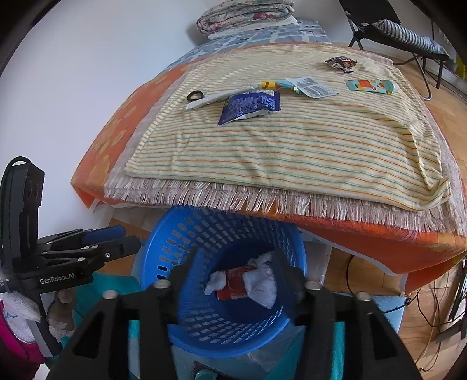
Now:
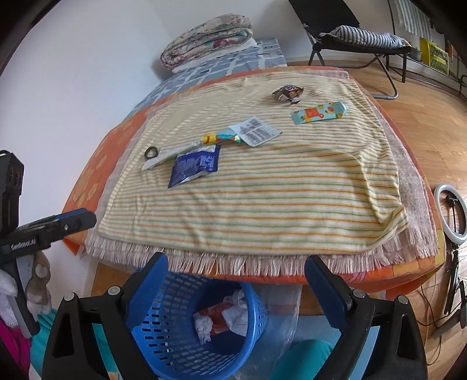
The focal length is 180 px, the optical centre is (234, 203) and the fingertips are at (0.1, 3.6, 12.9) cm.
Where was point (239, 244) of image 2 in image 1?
[305, 181]
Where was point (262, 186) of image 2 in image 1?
[325, 132]
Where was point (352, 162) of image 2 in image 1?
[405, 131]
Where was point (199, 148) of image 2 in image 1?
[257, 90]
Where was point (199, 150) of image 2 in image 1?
[258, 92]
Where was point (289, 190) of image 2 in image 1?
[352, 141]
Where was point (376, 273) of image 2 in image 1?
[425, 236]
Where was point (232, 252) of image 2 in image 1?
[298, 189]
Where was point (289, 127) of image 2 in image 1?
[344, 90]
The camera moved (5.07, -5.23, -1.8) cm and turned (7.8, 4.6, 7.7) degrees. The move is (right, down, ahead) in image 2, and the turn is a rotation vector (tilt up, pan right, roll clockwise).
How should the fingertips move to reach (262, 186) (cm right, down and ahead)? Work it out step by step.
Same point in image 1: (325, 132)
Lens distortion: too large to triangulate
Depth by eye ≈ 22.8 cm
Right of the camera = (x - centre x) × depth / focal length = (262 - 234) × 22.8 / 180 = 3.5 cm
Down from the camera = (y - centre y) × depth / focal length = (186 - 203) × 22.8 / 180 = -2.2 cm
Offset = (right, down, depth) - fingertips = (3.5, -2.2, 22.8) - (0.1, 3.6, 12.9) = (3.4, -5.8, 9.9) cm
Would closing now pinch that exact spot? no
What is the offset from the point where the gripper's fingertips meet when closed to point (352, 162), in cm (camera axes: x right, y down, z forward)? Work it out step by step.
Same point in image 1: (405, 131)
Lens distortion: too large to triangulate
Depth by eye ≈ 19.4 cm
Right of the camera ≈ 15.4 cm
Down from the camera ≈ -5.3 cm
Offset = (right, down, depth) - fingertips = (15.4, -5.3, 19.4) - (0.1, 3.6, 12.9) = (15.3, -8.9, 6.5) cm
Would closing now pinch that exact spot? no
